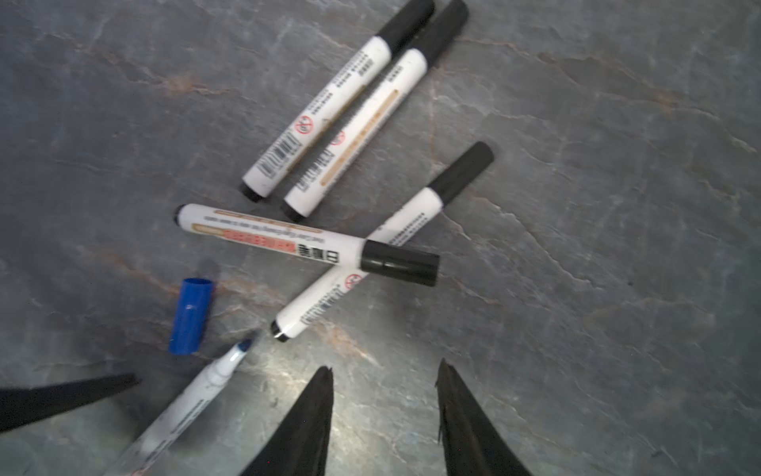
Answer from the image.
A guess about which side of the blue cap near x=196, y=288 the black cap near x=402, y=263 is on turned out incorrect. Which side was guessed, right or left?
a. right
b. left
Answer: b
Seen from behind a backlit sign showing this photo, does the blue cap near x=196, y=288 appear to the right or left of the black cap near x=402, y=263?
a. right
b. left
Answer: a
